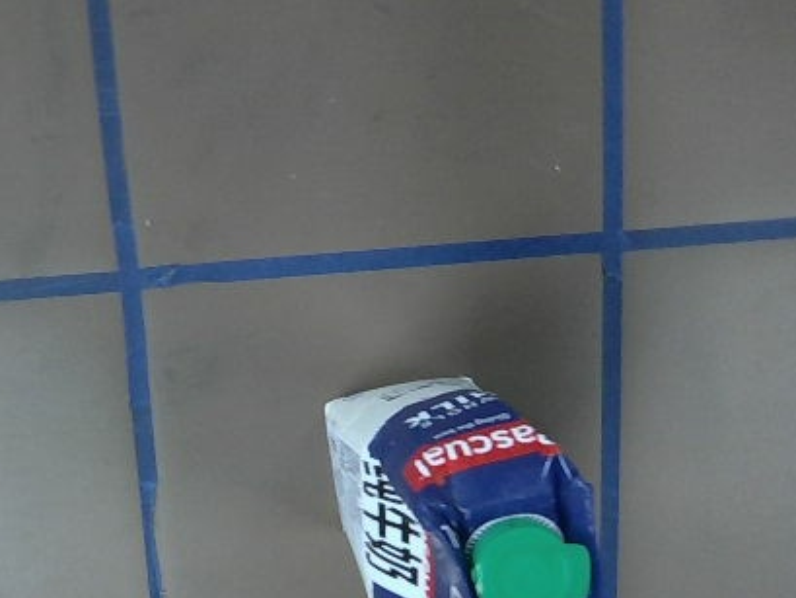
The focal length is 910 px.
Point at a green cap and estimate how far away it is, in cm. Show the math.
Pixel: (528, 573)
Opposite edges: (471, 570), (588, 570)
Apparent size = 588 − 471 = 117 px
Real size ≈ 3.5 cm
Depth = focal length × real size ÷ apparent size = 910 × 3.5 ÷ 117 = 27.2 cm
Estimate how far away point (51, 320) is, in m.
0.441
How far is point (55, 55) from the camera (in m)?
0.415
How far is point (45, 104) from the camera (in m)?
0.419
